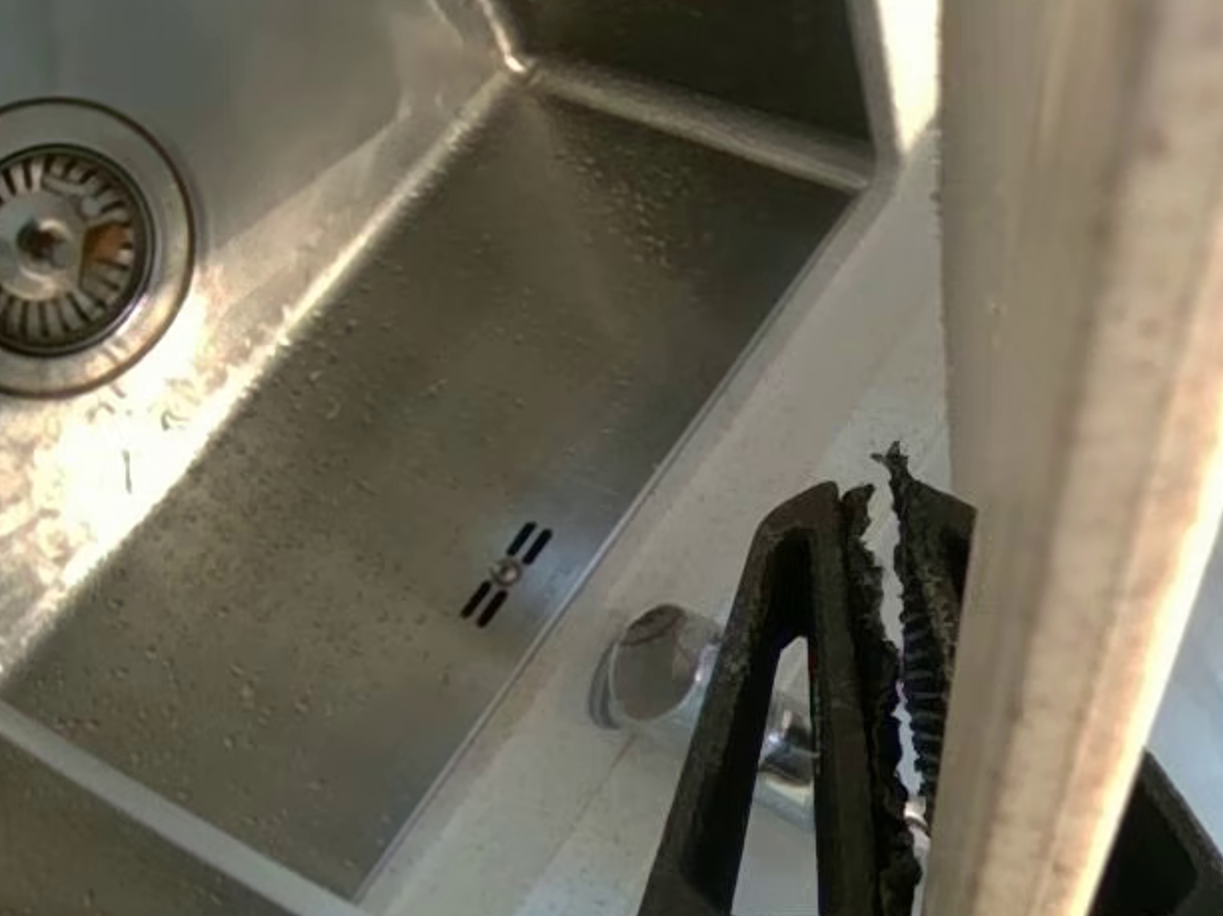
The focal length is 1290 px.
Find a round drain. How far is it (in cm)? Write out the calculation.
Pixel: (44, 222)
Endpoints: (46, 100), (46, 394)
Span in pixels = 394 - 100 = 294 px
Actual span ≈ 11.2 cm
Distance = focal length × actual span / span in pixels = 1290 × 11.2 / 294 = 49.1 cm
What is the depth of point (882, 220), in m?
0.593
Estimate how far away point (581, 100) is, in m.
0.637
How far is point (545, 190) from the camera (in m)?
0.617
